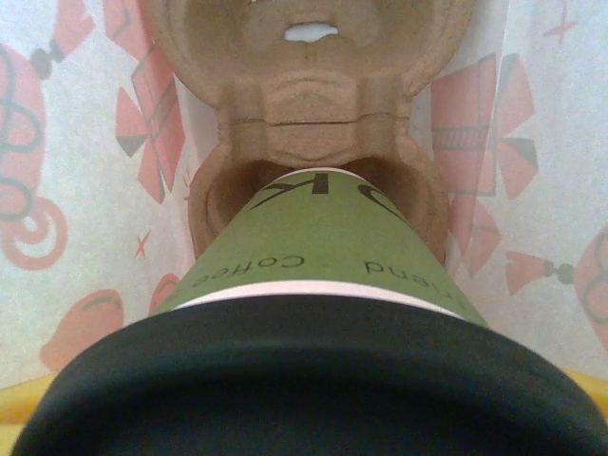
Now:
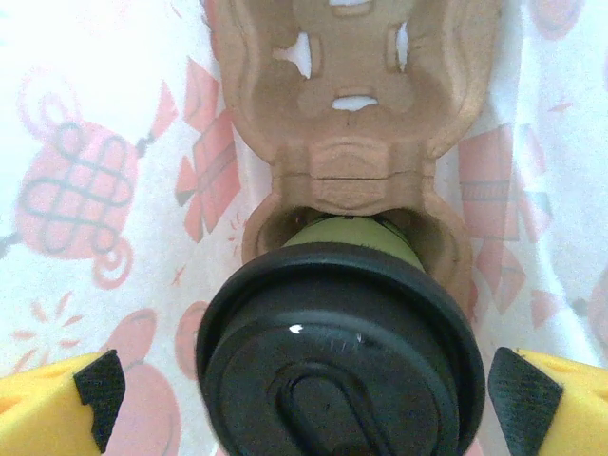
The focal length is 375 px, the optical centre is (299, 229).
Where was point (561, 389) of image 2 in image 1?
on the gripper
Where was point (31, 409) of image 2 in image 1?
on the gripper
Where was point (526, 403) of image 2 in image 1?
on the gripper
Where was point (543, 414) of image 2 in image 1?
on the gripper
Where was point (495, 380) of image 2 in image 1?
on the gripper
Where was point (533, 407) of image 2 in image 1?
on the gripper
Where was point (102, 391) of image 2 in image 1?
on the gripper
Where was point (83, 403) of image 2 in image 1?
on the gripper
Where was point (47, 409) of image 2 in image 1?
on the gripper
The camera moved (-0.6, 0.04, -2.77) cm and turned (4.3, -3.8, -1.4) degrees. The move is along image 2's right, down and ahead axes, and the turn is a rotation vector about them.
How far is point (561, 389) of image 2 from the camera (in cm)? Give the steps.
Same point in image 1: it moves with the camera, so can't triangulate
Depth by eye ≈ 6.8 cm
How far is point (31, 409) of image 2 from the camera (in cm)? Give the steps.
Same point in image 1: it moves with the camera, so can't triangulate
Depth by eye ≈ 6.5 cm
